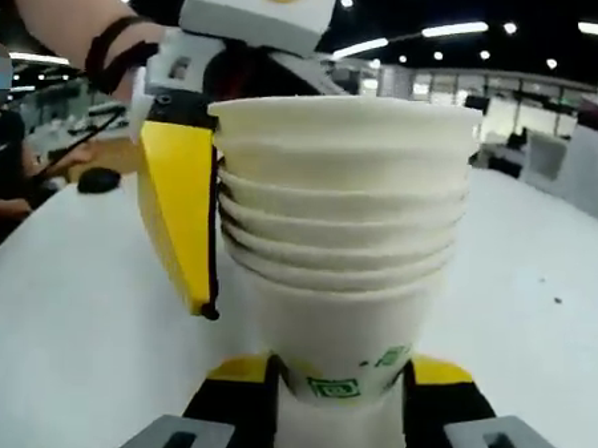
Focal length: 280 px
- How much greater is the camera distance to the spot at pixel (363,412) than to the spot at pixel (339,380), in centimeters?
- Approx. 2.2 centimetres.
- Estimate the distance from the camera to the spot at pixel (518,88). In centimeters, please.
- Approx. 381.9 centimetres.
- How far is the spot at pixel (350,83) from me, looking through this camera, in centimeters?
- Approx. 509.0 centimetres.
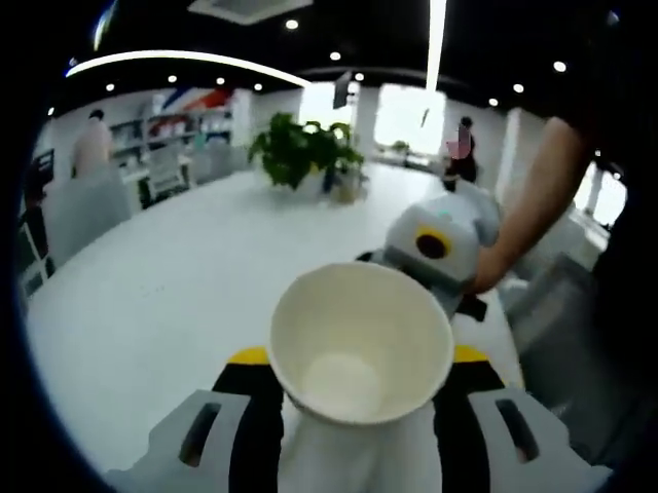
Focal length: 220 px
- How much greater is the camera distance to the spot at pixel (241,335) than to the top cup at (360,344), in centimeters?
- Approx. 13.6 centimetres.
- Estimate the distance from the camera to the potted plant at (308,154). In centimeters, please.
- Approx. 60.3 centimetres.
- How far is the spot at pixel (411,187) from me, looking through this camera, in centimeters?
- Approx. 112.0 centimetres.
